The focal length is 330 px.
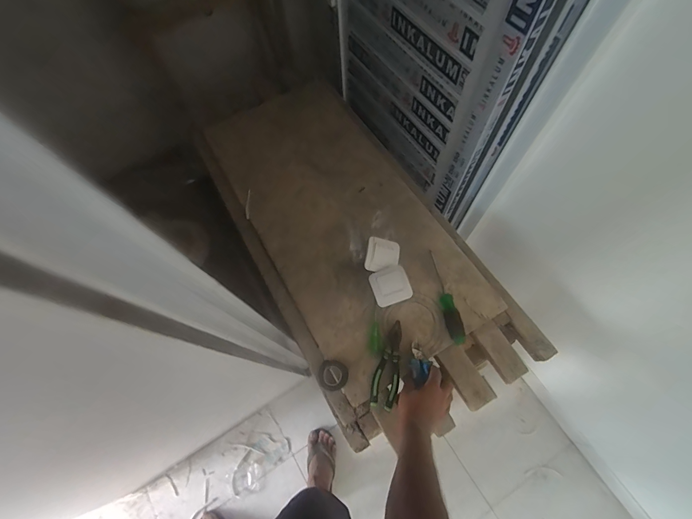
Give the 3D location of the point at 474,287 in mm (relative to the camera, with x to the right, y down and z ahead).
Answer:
(287, 62, 729)

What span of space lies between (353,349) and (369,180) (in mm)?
441

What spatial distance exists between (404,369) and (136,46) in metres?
1.219

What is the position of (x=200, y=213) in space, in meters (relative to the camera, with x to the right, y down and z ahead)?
(-0.594, -0.187, 1.335)

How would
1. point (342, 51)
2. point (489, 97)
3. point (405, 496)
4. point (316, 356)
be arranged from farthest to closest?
point (342, 51), point (316, 356), point (489, 97), point (405, 496)

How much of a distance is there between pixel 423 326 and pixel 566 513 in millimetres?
949

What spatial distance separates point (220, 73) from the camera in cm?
128.6

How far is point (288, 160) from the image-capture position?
2.943 ft

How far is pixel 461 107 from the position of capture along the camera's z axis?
27.31 inches

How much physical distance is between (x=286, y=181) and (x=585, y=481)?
1.339m

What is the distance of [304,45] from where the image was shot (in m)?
1.233

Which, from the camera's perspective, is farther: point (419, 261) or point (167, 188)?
point (167, 188)

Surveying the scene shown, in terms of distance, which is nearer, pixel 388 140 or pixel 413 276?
pixel 413 276

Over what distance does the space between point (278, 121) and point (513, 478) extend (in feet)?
4.588

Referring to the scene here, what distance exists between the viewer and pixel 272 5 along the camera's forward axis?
1166 mm

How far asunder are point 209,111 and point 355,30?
27.73 inches

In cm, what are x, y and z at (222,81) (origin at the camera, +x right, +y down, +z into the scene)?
(-48.4, -69.7, 128.9)

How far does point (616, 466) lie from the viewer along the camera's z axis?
3.837ft

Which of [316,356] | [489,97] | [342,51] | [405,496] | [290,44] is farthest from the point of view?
[290,44]

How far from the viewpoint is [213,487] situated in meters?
1.127

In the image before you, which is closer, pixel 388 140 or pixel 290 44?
pixel 388 140

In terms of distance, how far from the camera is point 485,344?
705 millimetres

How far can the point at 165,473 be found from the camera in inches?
44.74
